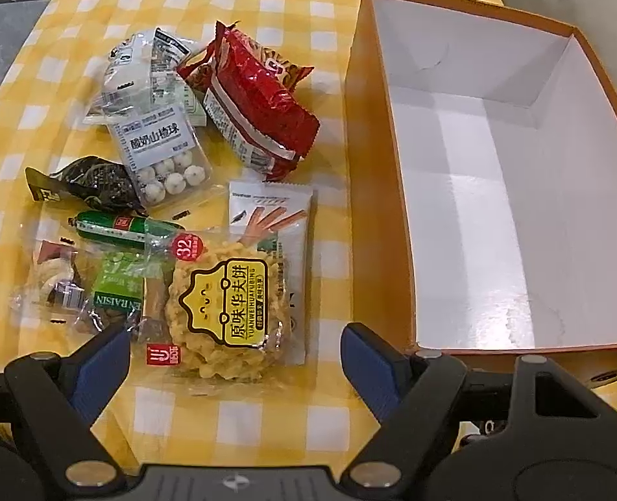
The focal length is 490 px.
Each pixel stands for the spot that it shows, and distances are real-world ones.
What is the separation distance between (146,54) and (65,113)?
0.333 ft

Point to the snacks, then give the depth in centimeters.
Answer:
[166,156], 35.4 centimeters

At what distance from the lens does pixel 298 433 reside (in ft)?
0.984

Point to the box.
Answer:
(370, 187)

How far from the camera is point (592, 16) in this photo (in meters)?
0.645

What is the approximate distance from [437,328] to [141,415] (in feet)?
0.707

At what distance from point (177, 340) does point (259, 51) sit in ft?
0.836

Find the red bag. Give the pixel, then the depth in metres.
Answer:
(259, 109), 0.335 metres

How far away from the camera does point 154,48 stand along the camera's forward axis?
36.8 centimetres

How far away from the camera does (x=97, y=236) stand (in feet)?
1.086

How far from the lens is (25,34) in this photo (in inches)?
39.89

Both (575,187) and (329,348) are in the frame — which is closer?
(329,348)

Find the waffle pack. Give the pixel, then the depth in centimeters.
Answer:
[230,304], 29.5 centimeters

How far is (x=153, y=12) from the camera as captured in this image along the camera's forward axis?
47.4 cm

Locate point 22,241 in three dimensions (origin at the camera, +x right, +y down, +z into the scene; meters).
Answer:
(-0.222, -0.004, 0.331)

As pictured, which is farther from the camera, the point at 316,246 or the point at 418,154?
the point at 418,154

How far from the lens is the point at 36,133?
0.380 meters

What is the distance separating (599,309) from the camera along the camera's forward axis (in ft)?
1.151

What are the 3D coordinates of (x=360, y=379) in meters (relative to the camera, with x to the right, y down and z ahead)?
(0.015, 0.035, 0.127)

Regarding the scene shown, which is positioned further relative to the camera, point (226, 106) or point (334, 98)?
point (334, 98)

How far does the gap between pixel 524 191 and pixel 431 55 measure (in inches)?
5.95
